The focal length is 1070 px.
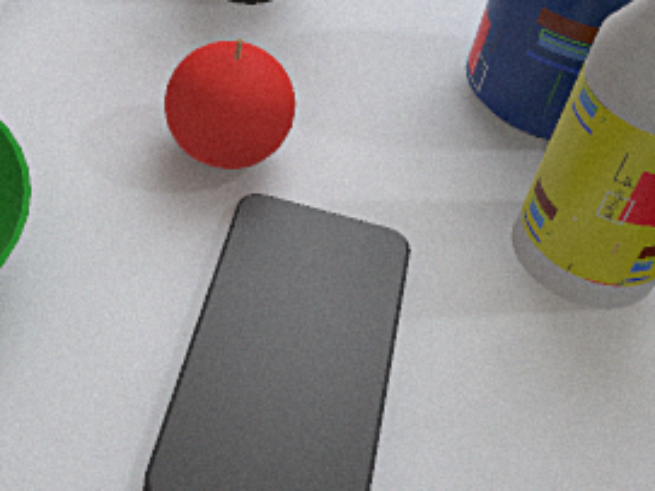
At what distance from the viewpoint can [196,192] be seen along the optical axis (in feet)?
1.601

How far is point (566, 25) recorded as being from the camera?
501 mm

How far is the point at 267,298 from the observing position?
44.5 cm

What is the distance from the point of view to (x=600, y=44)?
42.2 cm

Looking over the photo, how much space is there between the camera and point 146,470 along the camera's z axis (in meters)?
0.386

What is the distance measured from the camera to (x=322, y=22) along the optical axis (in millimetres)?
589

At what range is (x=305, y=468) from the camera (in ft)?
1.310
